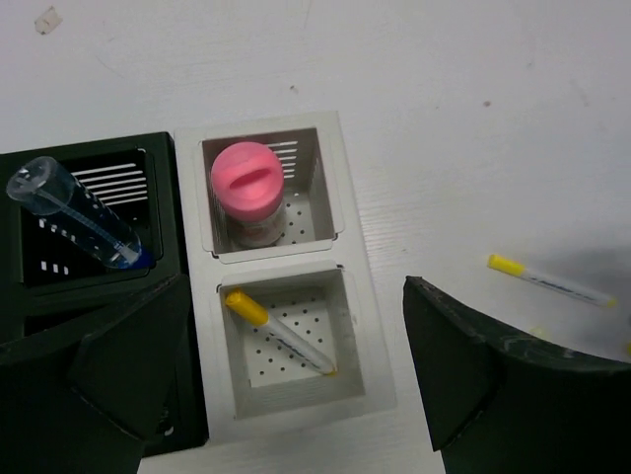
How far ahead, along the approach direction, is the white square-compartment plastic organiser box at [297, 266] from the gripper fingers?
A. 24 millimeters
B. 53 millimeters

B

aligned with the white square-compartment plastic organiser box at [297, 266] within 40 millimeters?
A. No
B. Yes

A

